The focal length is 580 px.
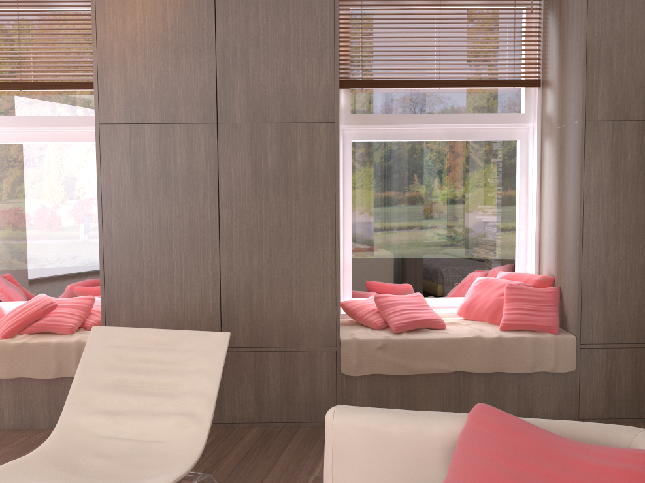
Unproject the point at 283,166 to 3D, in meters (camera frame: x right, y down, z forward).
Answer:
(-0.23, -0.43, 3.36)

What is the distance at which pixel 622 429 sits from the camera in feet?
4.88

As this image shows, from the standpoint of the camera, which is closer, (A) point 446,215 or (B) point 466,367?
(B) point 466,367

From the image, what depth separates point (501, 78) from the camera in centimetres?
399

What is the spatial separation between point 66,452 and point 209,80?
2.06 m

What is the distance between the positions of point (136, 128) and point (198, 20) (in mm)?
713

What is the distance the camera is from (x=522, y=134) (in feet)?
13.3

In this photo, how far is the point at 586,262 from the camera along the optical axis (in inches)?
135

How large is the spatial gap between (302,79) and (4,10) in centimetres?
216

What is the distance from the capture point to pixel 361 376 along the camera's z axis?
3453mm

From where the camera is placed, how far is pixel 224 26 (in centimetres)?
331

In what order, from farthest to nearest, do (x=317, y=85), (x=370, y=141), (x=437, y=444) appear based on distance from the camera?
(x=370, y=141)
(x=317, y=85)
(x=437, y=444)

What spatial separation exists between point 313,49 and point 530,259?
6.89 ft

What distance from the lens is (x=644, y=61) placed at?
3.34 metres

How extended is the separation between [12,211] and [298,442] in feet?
8.49

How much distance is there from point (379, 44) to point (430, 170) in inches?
36.8

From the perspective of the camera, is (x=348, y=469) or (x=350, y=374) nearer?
(x=348, y=469)

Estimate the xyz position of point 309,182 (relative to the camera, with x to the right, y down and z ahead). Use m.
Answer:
(-0.08, -0.34, 3.37)

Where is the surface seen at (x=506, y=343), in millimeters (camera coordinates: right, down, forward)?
(1093, 606, 3438)

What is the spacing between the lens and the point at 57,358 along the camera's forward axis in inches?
134

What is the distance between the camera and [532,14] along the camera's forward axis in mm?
3883

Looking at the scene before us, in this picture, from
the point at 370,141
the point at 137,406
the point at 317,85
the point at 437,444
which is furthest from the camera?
the point at 370,141
